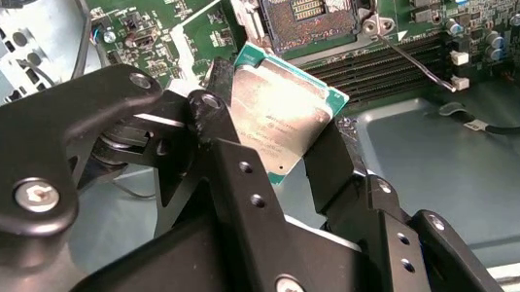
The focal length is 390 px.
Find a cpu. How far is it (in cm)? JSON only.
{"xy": [277, 116], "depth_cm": 14.5}
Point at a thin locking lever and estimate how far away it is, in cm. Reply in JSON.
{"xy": [427, 71], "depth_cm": 27.2}
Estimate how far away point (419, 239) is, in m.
0.11
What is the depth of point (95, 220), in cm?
29.7
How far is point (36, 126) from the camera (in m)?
0.08
